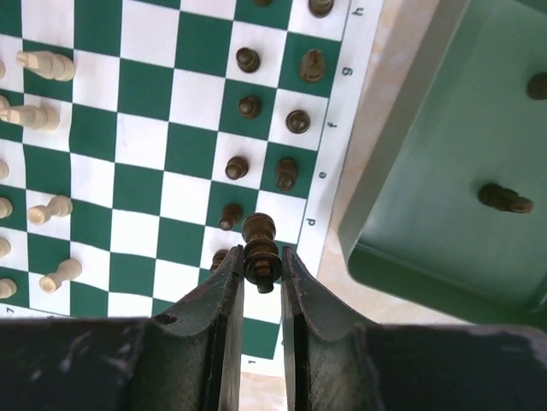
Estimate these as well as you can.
the point at x=157, y=246 rearward offset from the point at x=304, y=128: 66 millimetres.
measured depth of the dark green plastic tray seen at x=444, y=128: 234 millimetres.
camera depth of the point at x=509, y=194: 219 millimetres.
the point at x=502, y=14 camera range: 213 millimetres.
estimated depth of the point at x=539, y=180: 240 millimetres.
lens-to-point at x=366, y=68 distance: 227 millimetres.
the point at x=478, y=247 depth: 256 millimetres.
